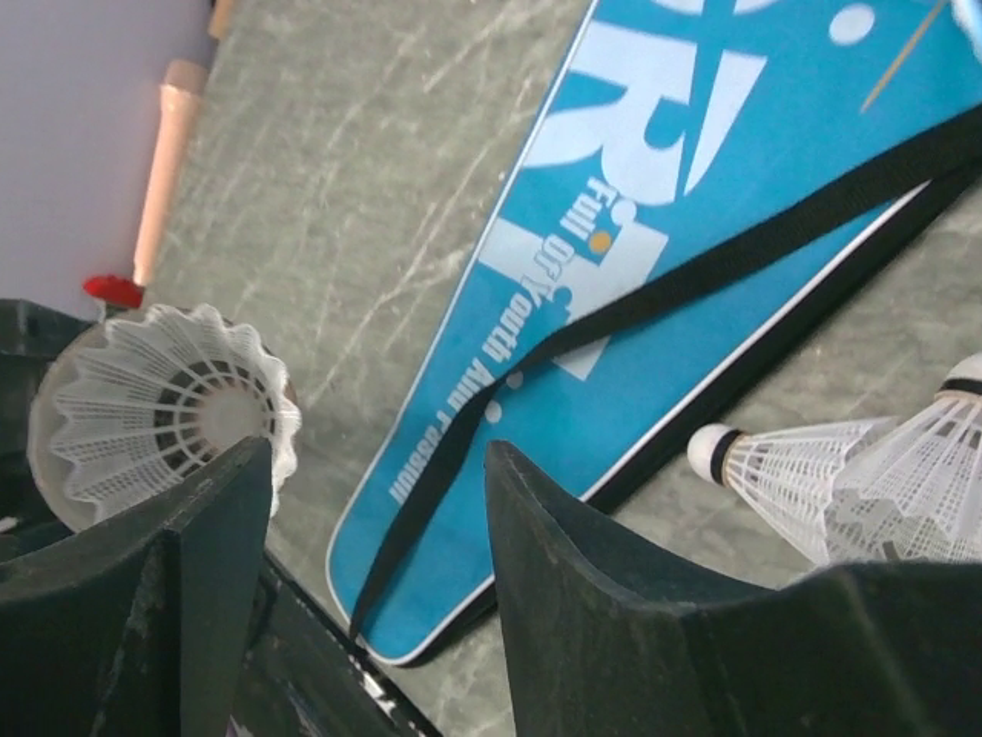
Prompt: If I add a logo on one half, which half makes it overlap the white shuttlecock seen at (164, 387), left or right?
Response: left

Prompt: On which side should I place a label so it sits over the white shuttlecock, left or right?
Response: left

